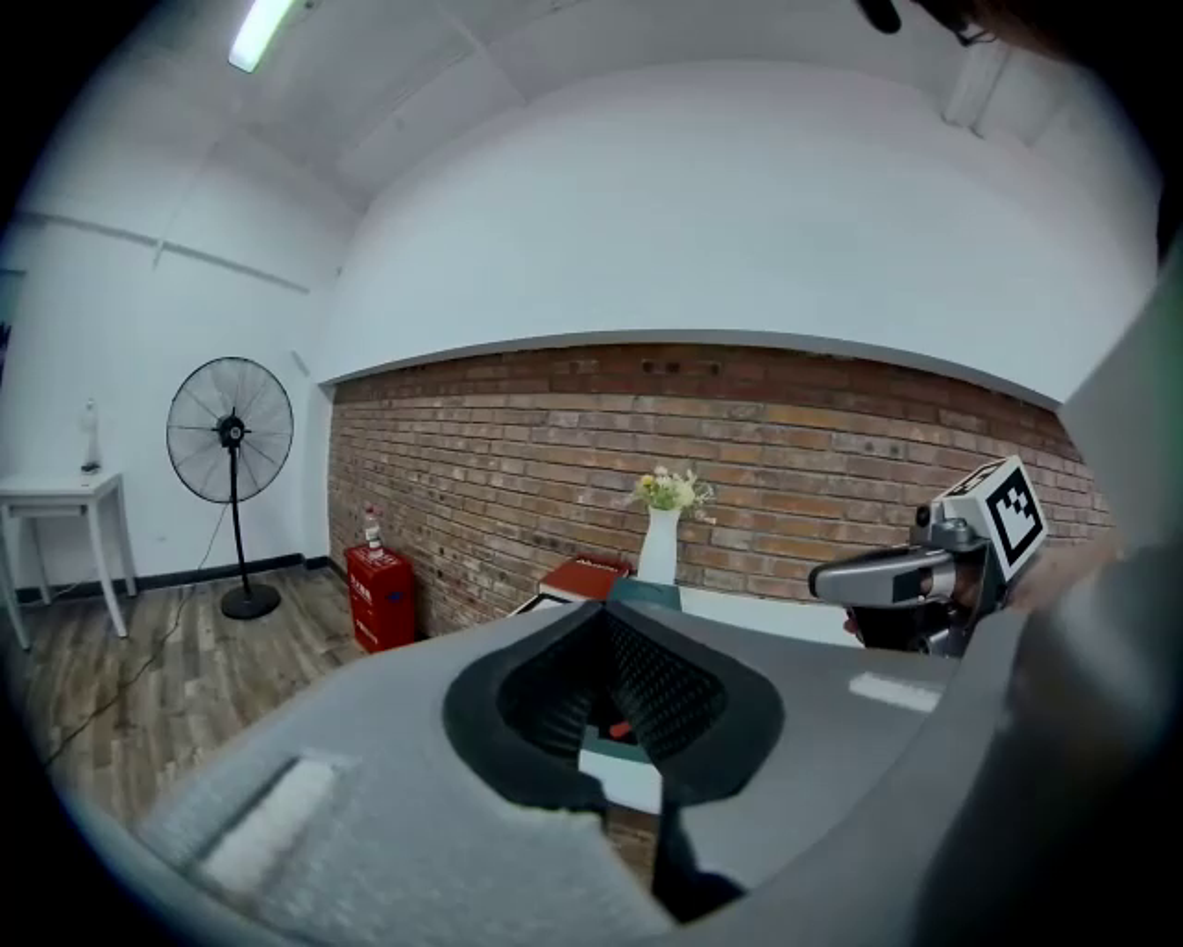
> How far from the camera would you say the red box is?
Somewhere near 976 millimeters.
